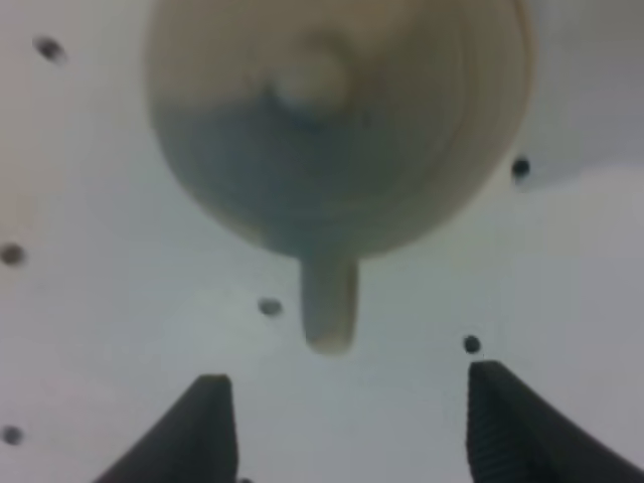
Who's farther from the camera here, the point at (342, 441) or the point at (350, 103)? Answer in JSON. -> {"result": "point at (342, 441)"}
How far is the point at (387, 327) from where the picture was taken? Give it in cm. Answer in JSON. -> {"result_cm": 19.9}
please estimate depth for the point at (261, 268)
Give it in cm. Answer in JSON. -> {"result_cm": 19.9}
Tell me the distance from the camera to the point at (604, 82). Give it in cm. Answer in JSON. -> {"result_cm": 17.5}
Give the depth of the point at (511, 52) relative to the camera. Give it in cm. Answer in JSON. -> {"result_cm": 17.5}
